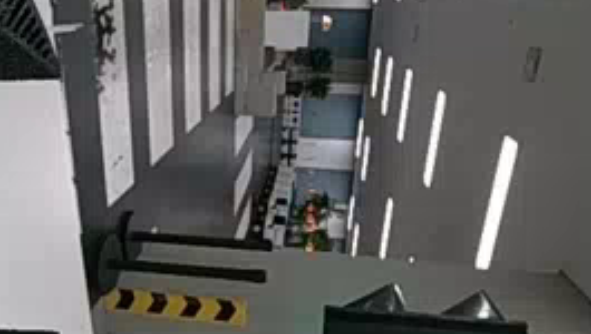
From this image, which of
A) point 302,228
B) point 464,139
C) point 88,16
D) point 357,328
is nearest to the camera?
point 357,328

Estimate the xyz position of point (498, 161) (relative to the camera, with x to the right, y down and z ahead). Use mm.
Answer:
(1716, -35, 4413)

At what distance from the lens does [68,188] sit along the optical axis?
2.043 ft

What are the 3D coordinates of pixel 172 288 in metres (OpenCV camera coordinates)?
(-0.701, 0.695, 2.656)

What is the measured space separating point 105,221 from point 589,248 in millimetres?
2737

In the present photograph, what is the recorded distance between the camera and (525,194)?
3.835 metres

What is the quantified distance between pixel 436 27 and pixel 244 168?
3.558 meters

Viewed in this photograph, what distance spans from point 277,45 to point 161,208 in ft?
18.830

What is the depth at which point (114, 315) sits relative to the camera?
255.7 centimetres

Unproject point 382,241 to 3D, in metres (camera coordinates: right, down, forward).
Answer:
(1.610, 1.433, 9.362)

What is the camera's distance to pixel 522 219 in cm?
381.5

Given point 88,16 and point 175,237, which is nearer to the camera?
point 88,16

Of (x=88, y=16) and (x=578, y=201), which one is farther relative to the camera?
(x=578, y=201)

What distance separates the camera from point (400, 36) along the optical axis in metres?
9.784

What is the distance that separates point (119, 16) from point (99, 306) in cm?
156.8

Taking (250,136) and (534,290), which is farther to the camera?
(250,136)

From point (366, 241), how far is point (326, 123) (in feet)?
15.897

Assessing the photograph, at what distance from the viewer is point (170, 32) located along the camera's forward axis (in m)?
3.488

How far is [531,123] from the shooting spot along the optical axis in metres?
3.870

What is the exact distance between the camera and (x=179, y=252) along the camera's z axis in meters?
3.182

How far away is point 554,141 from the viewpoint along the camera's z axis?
11.464 feet

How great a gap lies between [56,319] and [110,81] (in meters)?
2.107

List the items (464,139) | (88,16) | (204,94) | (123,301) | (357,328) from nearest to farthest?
(357,328)
(88,16)
(123,301)
(204,94)
(464,139)
